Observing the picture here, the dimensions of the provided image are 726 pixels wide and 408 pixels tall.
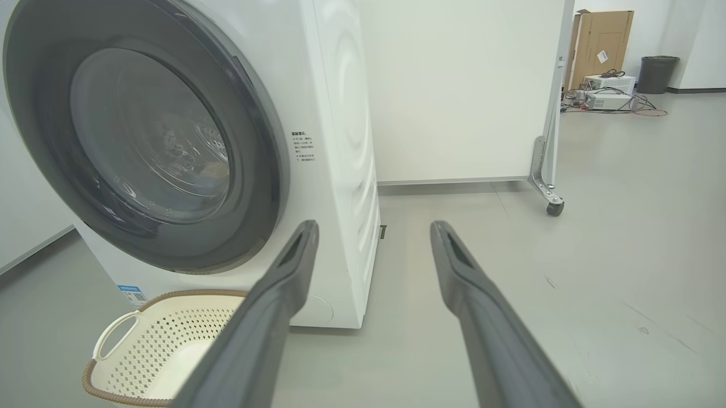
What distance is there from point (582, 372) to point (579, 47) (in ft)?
9.165

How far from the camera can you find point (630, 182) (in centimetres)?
113.1

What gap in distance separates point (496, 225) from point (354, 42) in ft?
2.342

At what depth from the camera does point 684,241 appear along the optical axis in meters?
0.791

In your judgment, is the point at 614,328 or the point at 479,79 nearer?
the point at 614,328

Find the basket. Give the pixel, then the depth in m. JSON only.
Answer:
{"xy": [165, 342], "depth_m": 0.612}

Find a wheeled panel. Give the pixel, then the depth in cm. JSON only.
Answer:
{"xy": [456, 81], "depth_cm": 96.7}

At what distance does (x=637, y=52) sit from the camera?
7.730 ft

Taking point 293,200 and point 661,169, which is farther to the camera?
point 661,169

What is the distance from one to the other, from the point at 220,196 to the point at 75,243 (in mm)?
1163

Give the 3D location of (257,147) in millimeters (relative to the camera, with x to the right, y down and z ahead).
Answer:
(-148, -80, 407)

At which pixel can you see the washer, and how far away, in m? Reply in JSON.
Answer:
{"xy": [340, 110], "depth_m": 0.504}

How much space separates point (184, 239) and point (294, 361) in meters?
0.341

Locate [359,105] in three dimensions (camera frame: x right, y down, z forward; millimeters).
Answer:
(-9, -227, 676)

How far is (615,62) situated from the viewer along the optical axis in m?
2.369

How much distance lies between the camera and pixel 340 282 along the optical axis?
1.837ft

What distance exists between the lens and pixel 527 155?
3.468 ft

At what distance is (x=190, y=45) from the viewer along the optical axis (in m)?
0.353

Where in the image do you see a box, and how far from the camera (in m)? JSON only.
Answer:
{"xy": [601, 34], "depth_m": 2.289}

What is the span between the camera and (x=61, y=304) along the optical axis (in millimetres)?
824
